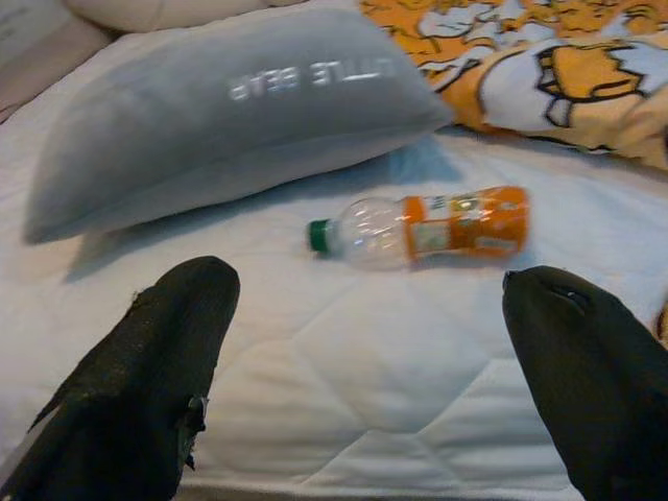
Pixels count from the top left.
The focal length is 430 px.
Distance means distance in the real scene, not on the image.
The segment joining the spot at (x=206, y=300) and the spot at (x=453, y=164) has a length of 418 mm.
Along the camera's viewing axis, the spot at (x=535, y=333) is 86 mm out.
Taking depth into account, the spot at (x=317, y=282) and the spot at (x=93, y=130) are 242 mm apart.
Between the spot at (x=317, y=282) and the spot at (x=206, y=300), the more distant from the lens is the spot at (x=317, y=282).
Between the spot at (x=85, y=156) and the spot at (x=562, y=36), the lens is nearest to the spot at (x=85, y=156).
